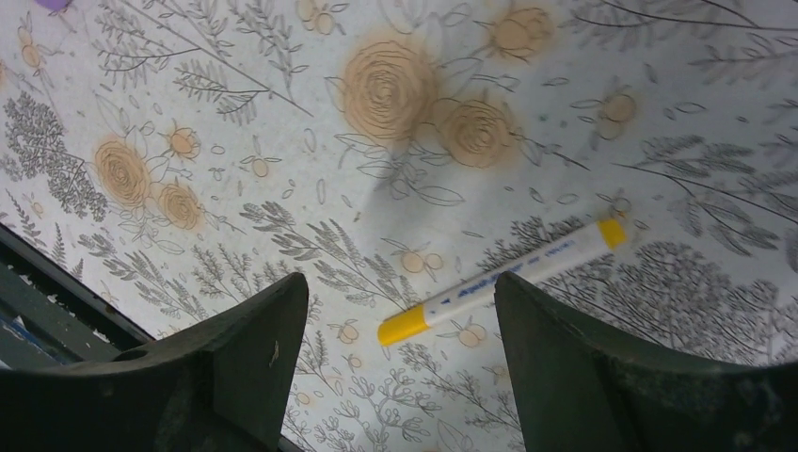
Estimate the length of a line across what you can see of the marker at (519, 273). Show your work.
True span ≈ 12.3 cm
Opposite edges: (378, 337), (622, 228)
Apparent span = √((622 − 378)² + (337 − 228)²) = 267 px
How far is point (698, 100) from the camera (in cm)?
13.7
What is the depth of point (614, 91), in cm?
14.4
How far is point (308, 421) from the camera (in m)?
0.265
